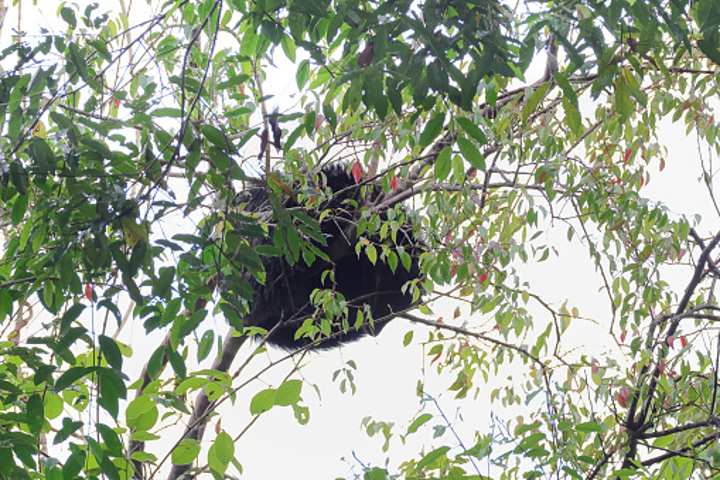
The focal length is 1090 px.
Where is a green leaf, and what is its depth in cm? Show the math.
Location: (36, 414)
Opposite edges: (36, 394), (36, 435)
Size in the image = 435 - 394 = 41 px
Real size ≈ 8.4 cm
Distance from the camera = focal length × real size / size in the image = 1090 × 8.4 / 41 = 223.3 cm
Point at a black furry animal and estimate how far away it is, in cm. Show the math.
Location: (343, 264)
Opposite edges: (324, 349), (331, 166)
Size in the image = √((331 - 324)² + (349 - 166)²) = 183 px
Real size ≈ 53.5 cm
Distance from the camera = focal length × real size / size in the image = 1090 × 53.5 / 183 = 318.7 cm
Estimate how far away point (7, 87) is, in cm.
231.9
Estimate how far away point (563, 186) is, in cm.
294.6
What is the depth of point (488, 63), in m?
1.984
